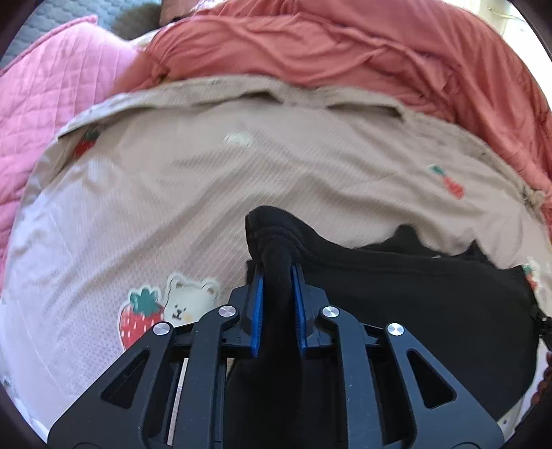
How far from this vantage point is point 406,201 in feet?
0.676

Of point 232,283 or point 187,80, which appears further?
point 187,80

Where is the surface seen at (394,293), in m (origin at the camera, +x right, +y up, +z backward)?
(0.082, -0.050, -0.123)

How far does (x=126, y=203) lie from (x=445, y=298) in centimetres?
30.9

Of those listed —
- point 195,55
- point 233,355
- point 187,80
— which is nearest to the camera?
point 233,355

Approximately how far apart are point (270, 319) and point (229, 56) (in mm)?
390

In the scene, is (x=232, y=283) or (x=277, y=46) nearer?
(x=232, y=283)

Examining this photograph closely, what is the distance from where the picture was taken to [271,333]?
0.095 meters

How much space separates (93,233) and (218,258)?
0.142 m

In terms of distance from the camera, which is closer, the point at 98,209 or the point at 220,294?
the point at 220,294

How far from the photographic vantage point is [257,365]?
86 millimetres

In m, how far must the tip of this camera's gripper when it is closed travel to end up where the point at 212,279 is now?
0.055

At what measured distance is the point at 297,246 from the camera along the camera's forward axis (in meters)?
0.129

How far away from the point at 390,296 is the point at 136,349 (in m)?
0.144

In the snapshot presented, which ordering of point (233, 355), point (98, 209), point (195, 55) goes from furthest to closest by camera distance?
point (195, 55)
point (98, 209)
point (233, 355)

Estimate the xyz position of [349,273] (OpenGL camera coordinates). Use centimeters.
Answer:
(5.1, -3.6, -13.8)

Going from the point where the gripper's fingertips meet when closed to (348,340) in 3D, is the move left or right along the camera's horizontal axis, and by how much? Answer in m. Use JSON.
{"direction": "right", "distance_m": 0.024}

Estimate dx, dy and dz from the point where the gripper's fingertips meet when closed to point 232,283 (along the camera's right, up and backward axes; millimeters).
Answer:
(-33, -13, -25)

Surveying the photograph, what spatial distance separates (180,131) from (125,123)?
0.305ft

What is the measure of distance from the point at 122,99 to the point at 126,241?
0.748ft

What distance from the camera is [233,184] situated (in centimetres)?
19.9

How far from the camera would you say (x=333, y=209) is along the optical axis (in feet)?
0.643

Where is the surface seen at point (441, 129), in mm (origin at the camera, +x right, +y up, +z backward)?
(334, 183, -302)

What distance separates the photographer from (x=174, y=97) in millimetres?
246

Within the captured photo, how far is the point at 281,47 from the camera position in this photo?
0.271m

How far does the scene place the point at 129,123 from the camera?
225mm

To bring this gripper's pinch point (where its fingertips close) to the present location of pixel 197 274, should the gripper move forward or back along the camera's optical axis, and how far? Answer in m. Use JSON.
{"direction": "forward", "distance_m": 0.026}
